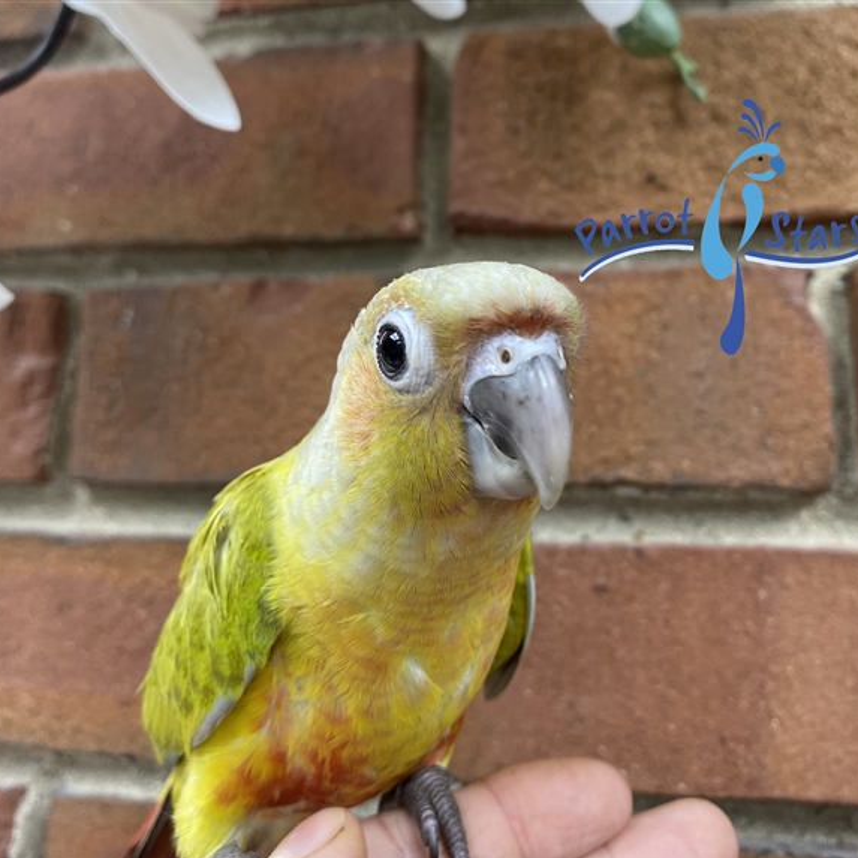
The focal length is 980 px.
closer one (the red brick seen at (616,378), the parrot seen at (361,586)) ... the parrot
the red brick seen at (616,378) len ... 183 mm
